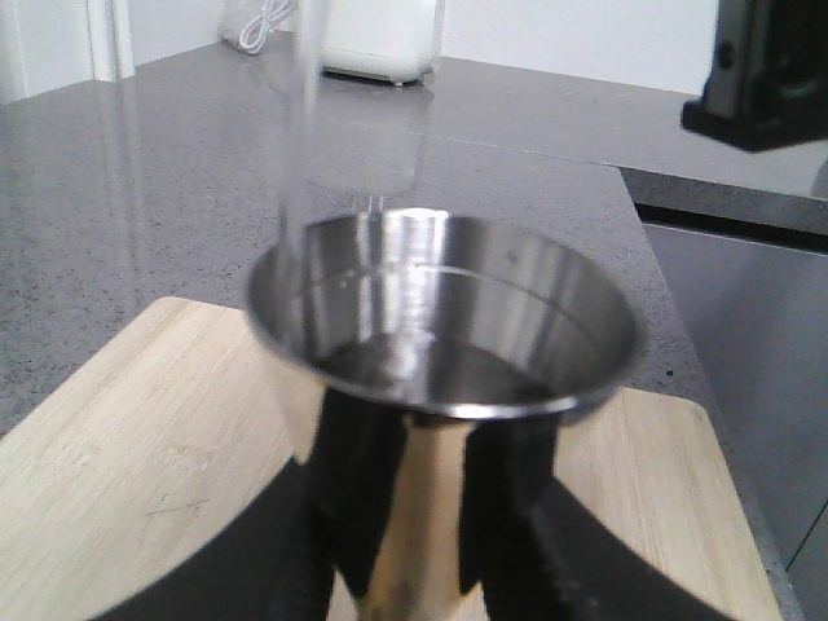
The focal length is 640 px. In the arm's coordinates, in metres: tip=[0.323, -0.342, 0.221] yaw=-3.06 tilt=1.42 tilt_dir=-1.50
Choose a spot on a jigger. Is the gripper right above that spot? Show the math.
Jigger: at (441, 337)
Spot straight below the gripper: (412, 466)
Error right in the picture ≈ 0.002 m
Error up in the picture ≈ 0.004 m
Picture right, in the arm's axes = (cos(yaw), sin(yaw)) = (cos(-3.06), sin(-3.06)) = (-0.997, -0.082)
Picture up, in the arm's axes = (-sin(yaw), cos(yaw)) = (0.082, -0.997)
Move = error right · picture right + error up · picture up = 0.002 · (-0.997, -0.082) + 0.004 · (0.082, -0.997) = (-0.002, -0.004) m
Goal = tip + move = (0.323, -0.342) + (-0.002, -0.004) = (0.321, -0.346) m
Length of the move = √((-0.002)² + (-0.004)²) = 0.004 m
Lined up (within 0.02 m)? 0.004 < 0.02, so yes
